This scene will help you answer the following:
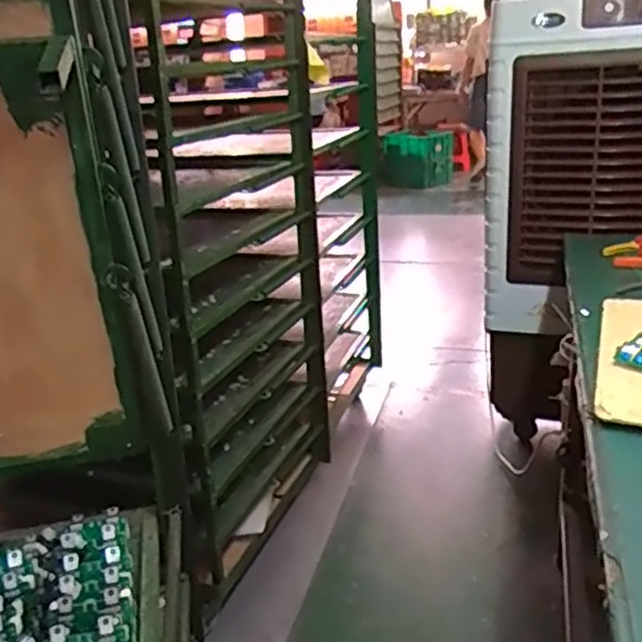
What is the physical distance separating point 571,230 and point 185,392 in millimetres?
1139

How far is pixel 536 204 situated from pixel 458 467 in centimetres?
83.8

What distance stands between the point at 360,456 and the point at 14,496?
3.306 feet

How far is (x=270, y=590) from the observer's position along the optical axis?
168.4 cm

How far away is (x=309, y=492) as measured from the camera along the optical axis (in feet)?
6.644

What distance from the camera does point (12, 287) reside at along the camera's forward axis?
78.1 cm

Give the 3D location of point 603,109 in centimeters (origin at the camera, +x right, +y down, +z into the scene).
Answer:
(69.8, -52.4, 173.5)

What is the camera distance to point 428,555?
1.821 meters

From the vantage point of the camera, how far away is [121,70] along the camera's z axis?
0.794 metres

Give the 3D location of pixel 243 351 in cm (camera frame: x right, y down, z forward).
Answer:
(-17.2, 6.6, 153.5)

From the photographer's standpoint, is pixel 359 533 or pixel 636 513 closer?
pixel 636 513

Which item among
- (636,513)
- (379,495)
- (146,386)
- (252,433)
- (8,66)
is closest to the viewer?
(8,66)

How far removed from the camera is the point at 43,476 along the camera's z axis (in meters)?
1.696

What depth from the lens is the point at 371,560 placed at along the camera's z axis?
1.805m

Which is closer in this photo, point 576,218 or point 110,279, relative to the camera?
point 110,279

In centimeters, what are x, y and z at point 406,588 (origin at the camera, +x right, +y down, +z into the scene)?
(20.5, 64.8, 171.5)

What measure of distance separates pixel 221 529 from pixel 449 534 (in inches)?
25.65

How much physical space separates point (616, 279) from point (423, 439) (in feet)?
3.397

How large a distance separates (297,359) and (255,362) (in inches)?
4.27

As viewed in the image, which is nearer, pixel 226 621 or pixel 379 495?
pixel 226 621

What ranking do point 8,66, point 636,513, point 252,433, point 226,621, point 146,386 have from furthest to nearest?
point 252,433
point 226,621
point 146,386
point 636,513
point 8,66

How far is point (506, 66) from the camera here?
1.761 metres

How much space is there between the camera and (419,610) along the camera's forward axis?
1.645 meters
